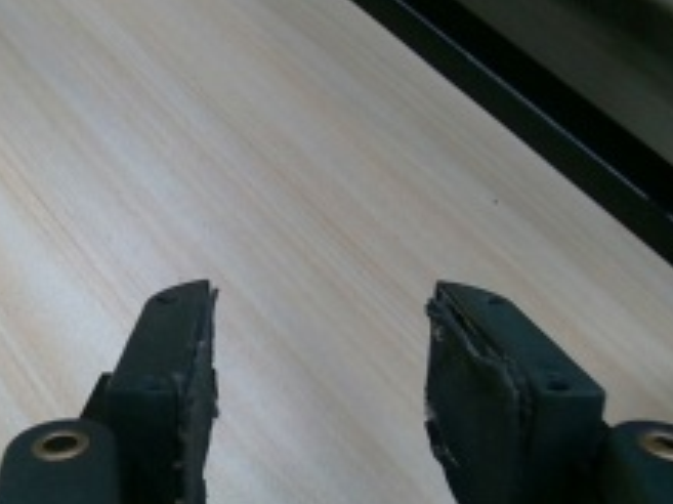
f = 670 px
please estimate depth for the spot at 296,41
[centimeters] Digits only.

26

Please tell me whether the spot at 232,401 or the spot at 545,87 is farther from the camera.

spot at 545,87

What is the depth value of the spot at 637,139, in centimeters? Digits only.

26

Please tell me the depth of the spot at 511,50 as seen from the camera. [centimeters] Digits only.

28

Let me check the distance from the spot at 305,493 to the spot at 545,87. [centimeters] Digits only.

19

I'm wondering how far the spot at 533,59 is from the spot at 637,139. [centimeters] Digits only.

5

